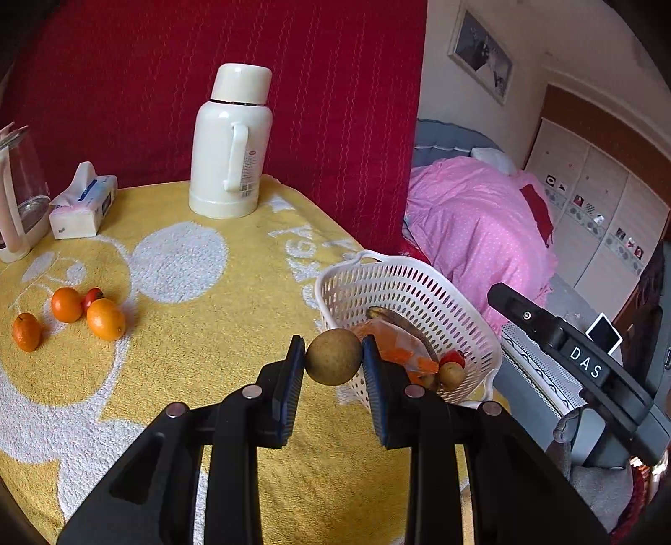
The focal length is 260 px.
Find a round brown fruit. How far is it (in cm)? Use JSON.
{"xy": [332, 356], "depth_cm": 11.3}
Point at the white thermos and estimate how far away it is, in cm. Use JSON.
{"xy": [231, 143], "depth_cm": 30.3}
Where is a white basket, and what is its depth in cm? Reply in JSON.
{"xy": [420, 289], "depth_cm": 29.6}
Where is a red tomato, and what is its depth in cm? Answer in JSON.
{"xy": [453, 359], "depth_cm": 23.2}
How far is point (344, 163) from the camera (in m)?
0.909
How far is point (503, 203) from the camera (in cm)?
101.1
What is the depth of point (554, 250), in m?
1.377
